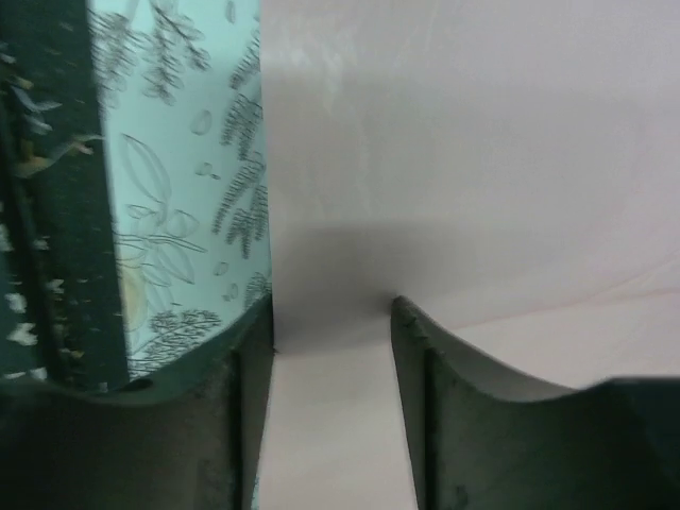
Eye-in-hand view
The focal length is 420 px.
From the camera, how far is the spot at [157, 344] (inches)? Leave out the unit.
5.7

Looking at this photo, is the spot at [426, 271] or the spot at [640, 211] farther from where the picture was taken?
spot at [640, 211]

Which one is more in the foreground, the spot at [232, 327] or the spot at [542, 198]?
spot at [232, 327]

